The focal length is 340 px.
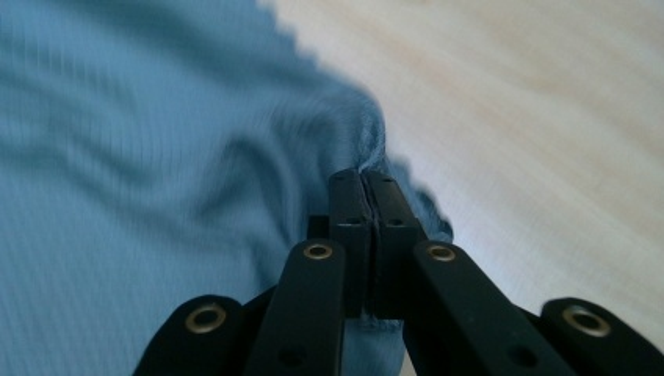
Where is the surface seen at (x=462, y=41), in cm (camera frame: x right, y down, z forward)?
(5.5, -6.1, 14.2)

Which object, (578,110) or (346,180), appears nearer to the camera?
(346,180)

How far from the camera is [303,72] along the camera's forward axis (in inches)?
4.36

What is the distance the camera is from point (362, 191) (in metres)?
0.09

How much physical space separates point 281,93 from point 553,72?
118mm

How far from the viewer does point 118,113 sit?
3.78 inches

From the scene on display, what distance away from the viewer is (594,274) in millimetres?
120

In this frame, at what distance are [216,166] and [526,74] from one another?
130 mm

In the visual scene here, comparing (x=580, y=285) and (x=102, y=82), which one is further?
(x=580, y=285)

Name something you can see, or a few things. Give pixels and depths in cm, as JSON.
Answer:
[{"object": "cloth", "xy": [157, 141], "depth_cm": 9.5}]

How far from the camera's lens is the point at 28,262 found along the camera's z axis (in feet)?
0.28

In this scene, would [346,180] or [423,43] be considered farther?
[423,43]

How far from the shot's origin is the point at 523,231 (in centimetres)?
12.2

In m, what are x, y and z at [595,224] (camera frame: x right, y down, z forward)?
(0.099, 0.014, 0.126)

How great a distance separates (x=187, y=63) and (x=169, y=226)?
0.166 ft

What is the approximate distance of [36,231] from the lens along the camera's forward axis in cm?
8.6

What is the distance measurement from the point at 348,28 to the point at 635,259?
0.14m

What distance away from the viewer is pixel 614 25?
15.5 centimetres
